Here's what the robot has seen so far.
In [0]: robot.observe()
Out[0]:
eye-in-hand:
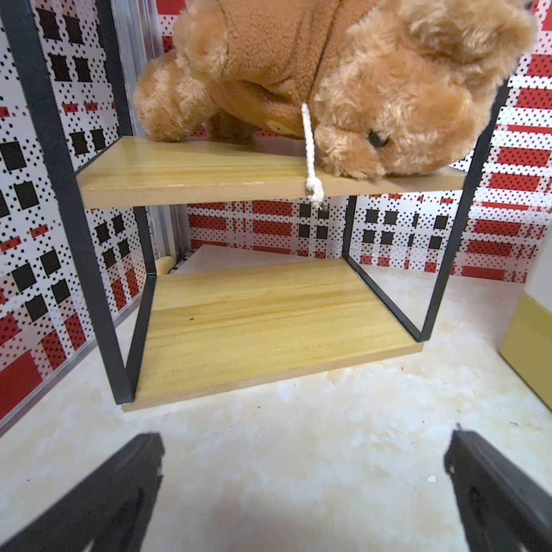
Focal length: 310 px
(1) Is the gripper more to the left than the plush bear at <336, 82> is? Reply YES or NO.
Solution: YES.
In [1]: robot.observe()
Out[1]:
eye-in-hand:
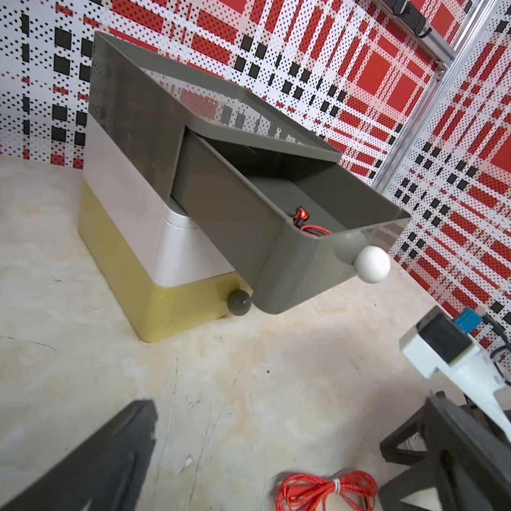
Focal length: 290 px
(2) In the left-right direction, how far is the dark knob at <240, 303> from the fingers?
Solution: 5.5 centimetres to the left.
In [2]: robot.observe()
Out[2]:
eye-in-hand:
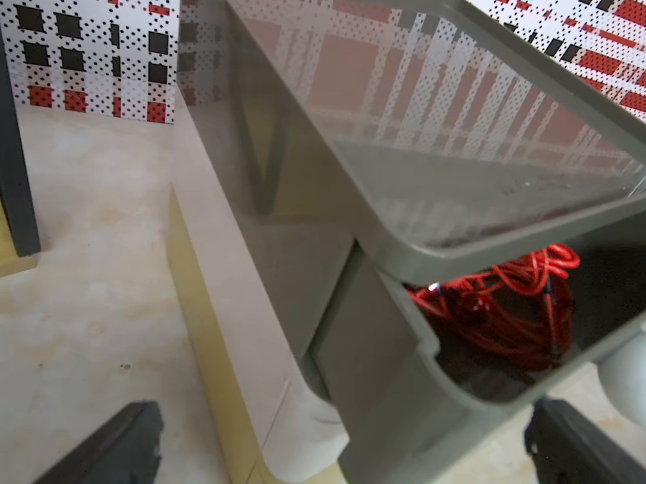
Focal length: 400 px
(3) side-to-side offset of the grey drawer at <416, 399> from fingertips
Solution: 1.5 centimetres to the right.
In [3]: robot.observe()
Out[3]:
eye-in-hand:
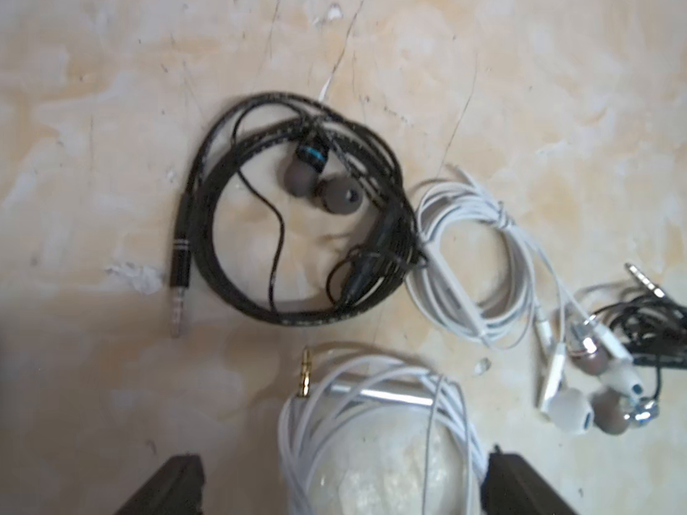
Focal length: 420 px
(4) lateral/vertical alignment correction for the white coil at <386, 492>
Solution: 1.5 centimetres to the right and 4.8 centimetres down.
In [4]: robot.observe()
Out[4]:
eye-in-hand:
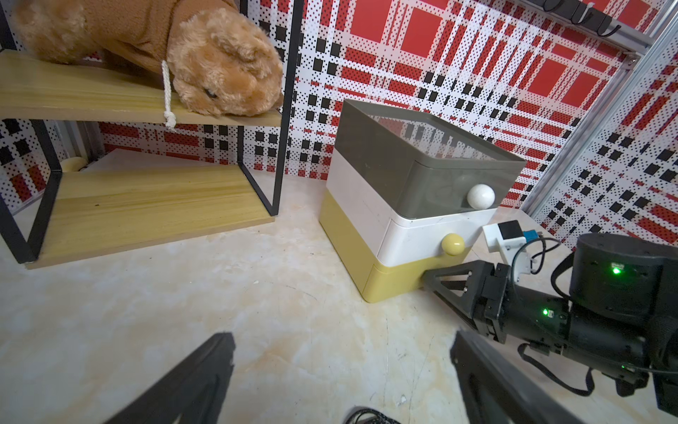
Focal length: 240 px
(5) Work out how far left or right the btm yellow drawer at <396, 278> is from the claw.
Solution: 7.5 centimetres to the right.
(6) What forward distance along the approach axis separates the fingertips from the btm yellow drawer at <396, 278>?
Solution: 19.2 centimetres.
